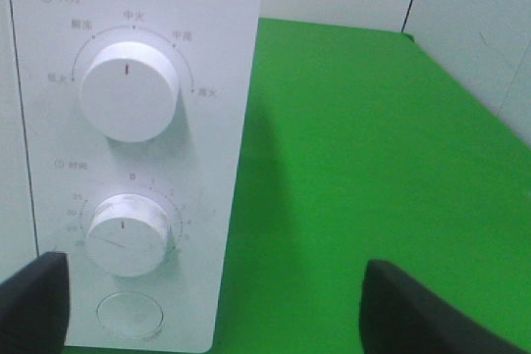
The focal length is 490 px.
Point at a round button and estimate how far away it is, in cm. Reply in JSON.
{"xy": [130, 316], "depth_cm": 26.9}
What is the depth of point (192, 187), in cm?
22.7
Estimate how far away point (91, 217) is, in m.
0.235
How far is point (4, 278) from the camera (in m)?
0.255
